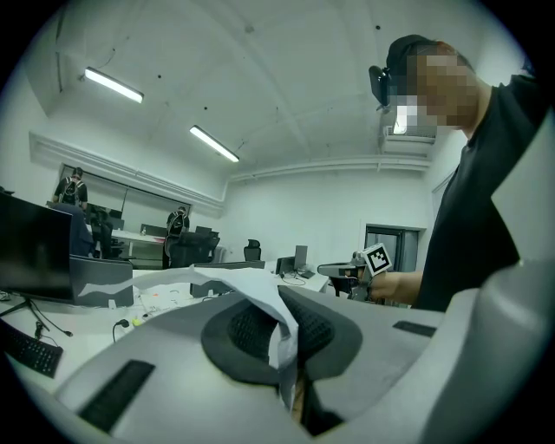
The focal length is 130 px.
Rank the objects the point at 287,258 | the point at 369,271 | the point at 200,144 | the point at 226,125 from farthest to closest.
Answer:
the point at 200,144, the point at 226,125, the point at 287,258, the point at 369,271

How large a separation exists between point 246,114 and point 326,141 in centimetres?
177.0

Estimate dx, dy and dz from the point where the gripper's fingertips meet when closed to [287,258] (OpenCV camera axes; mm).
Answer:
(151, 494, 1814)

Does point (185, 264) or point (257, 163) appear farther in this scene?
point (257, 163)

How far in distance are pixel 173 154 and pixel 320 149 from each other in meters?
3.74

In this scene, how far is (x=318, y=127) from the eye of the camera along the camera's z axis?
7.194ft

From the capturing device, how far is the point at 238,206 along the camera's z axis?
3937mm

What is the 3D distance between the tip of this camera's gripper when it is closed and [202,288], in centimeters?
99.1

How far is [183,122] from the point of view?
87.25 inches

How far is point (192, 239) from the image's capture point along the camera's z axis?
151.3 cm

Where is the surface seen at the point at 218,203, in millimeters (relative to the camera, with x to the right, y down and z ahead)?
(-1829, -609, 3919)

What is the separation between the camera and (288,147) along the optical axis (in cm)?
293.4

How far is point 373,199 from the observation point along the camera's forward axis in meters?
2.18

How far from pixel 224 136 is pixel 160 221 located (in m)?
2.81

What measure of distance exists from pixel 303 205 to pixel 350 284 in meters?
2.67

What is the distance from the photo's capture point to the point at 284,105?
1.81 meters

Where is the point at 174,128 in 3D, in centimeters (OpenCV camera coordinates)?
(-254.1, -234.1, 234.5)

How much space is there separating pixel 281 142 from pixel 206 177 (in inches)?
97.90

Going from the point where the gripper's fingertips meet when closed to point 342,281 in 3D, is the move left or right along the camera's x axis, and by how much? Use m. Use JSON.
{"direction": "right", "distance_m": 0.182}

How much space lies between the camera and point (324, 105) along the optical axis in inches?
68.47

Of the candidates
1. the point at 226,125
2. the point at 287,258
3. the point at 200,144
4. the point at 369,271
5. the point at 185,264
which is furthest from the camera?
the point at 200,144

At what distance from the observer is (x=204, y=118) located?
7.139 ft

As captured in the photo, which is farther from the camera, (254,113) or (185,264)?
(254,113)

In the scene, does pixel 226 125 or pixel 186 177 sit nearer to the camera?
pixel 226 125

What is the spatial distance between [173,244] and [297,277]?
171.2 cm

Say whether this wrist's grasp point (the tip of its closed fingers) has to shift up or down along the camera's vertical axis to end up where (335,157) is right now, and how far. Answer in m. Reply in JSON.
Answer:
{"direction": "up", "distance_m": 1.342}

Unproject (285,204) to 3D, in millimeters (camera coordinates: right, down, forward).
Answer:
(213, -443, 3123)
